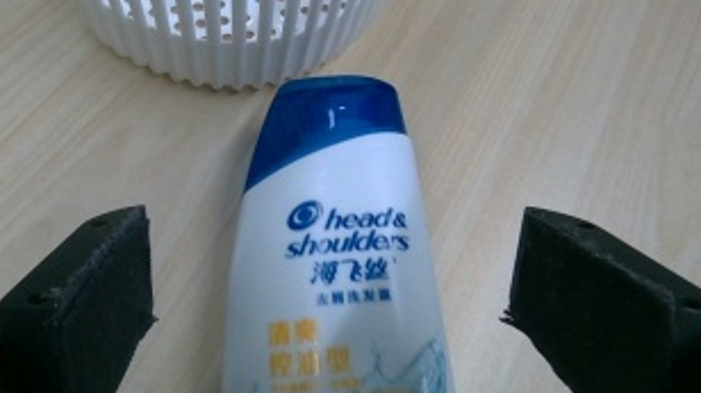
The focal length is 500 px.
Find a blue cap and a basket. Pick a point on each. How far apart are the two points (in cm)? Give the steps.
Blue cap: at (326, 110), depth ≈ 14.7 cm
Basket: at (231, 7), depth ≈ 14.2 cm
Offset across the image ≈ 4.0 cm
Depth offset = 14.7 - 14.2 = 0.5 cm
Distance = sqrt(offset across the image^2 + depth offset^2) = sqrt(4.0^2 + 0.5^2) = 4.0 cm
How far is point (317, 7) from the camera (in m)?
0.149
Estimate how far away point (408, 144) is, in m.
0.150
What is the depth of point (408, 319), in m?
0.124
